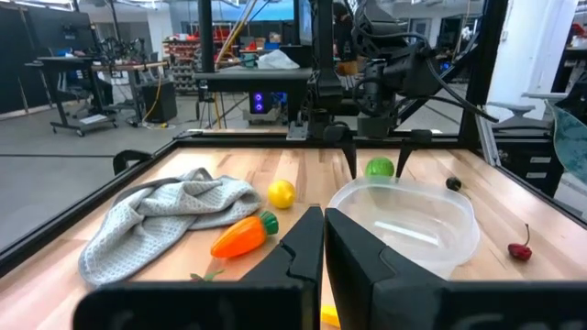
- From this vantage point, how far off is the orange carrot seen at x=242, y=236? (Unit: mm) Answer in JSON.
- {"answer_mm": 358}
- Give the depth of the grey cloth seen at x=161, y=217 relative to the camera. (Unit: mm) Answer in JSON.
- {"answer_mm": 426}
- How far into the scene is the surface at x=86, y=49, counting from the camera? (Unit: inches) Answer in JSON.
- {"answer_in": 129.0}
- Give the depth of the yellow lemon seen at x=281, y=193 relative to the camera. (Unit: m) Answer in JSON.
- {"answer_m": 0.455}
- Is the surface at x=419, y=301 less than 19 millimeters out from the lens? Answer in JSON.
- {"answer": false}
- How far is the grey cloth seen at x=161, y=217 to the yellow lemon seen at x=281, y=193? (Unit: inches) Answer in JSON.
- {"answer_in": 6.9}
